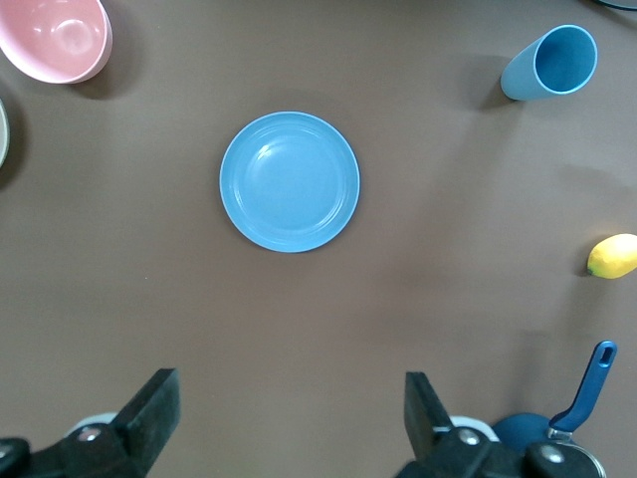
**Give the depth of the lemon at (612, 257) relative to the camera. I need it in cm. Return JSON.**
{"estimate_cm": 56.7}

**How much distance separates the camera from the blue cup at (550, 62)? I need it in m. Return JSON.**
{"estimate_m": 0.520}

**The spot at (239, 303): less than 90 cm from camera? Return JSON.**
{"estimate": true}

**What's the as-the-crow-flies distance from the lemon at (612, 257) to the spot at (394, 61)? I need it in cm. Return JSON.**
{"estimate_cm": 43.3}

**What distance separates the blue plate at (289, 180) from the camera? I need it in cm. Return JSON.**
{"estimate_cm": 56.6}

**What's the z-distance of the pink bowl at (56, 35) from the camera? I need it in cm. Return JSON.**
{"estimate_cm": 51.6}

